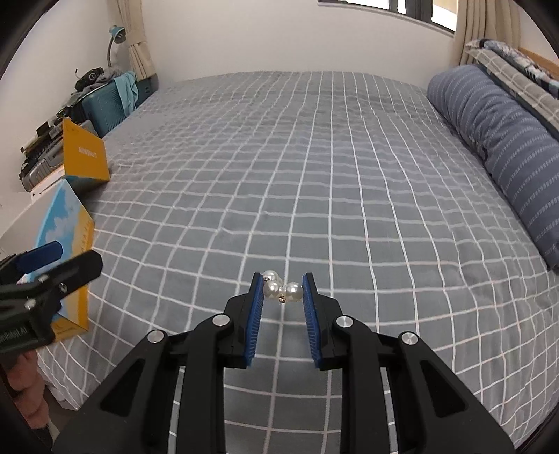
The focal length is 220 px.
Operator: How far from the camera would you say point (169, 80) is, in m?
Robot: 0.93 m.
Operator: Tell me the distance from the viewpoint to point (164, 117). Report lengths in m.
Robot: 0.69 m.
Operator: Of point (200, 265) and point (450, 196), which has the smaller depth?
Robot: Point (200, 265).
